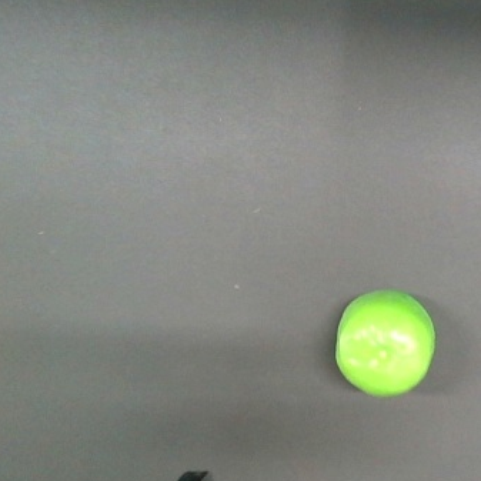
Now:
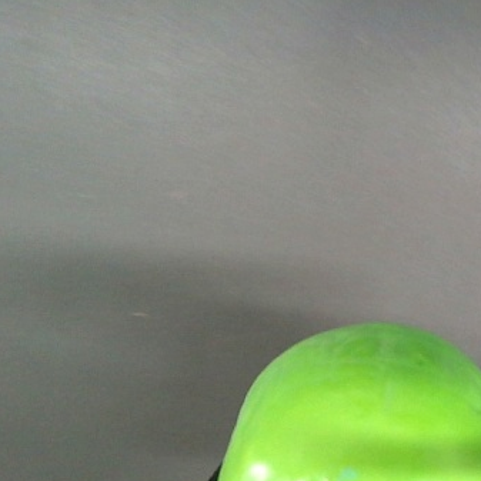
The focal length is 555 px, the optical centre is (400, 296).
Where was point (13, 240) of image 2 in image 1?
[161, 244]
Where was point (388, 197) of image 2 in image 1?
[381, 200]
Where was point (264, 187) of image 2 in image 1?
[306, 200]
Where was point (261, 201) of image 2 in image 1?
[305, 209]
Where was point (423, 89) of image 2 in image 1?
[396, 133]
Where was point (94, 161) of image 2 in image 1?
[206, 194]
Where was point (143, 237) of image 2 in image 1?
[236, 236]
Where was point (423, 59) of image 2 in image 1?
[395, 115]
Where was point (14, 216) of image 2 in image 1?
[161, 230]
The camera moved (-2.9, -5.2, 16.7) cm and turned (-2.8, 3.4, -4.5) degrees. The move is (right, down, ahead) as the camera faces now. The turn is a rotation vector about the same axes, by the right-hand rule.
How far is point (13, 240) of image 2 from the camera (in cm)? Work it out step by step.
Match in image 1: (161, 244)
Lens distortion: too large to triangulate
Depth by eye: about 26.5 cm
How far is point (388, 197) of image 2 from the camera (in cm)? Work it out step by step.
Match in image 1: (381, 200)
Lens distortion: small
Corrected for the turn = (381, 200) rotated by (2.8, -3.4, 4.5) degrees = (356, 169)
Shift in x = 356 - 388 = -32 px
Pixels from centre = 356 - 400 = -44 px
Depth = (focal length * move right - pixels from centre * move ahead) / shift = (555 * (-2.9) - (-44) * 16.7) / (-32) = (-1609.5 - (-734.8)) / (-32) = -874.7 / (-32) = 27.3 cm
